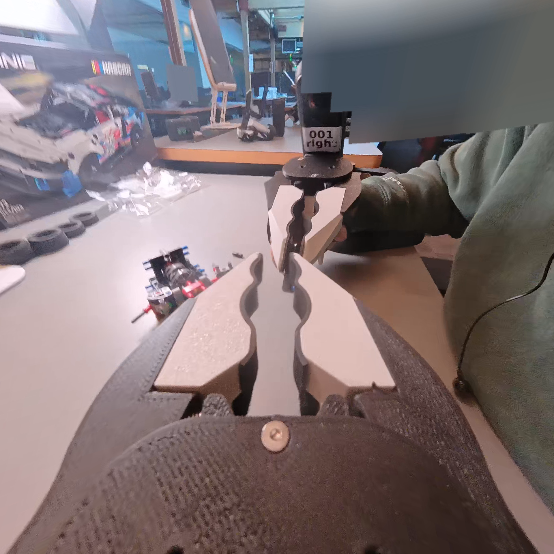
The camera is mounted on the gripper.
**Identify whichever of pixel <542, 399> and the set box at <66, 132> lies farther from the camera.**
the set box at <66, 132>

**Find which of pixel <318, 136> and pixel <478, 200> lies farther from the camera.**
pixel <478, 200>

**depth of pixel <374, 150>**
0.654 meters

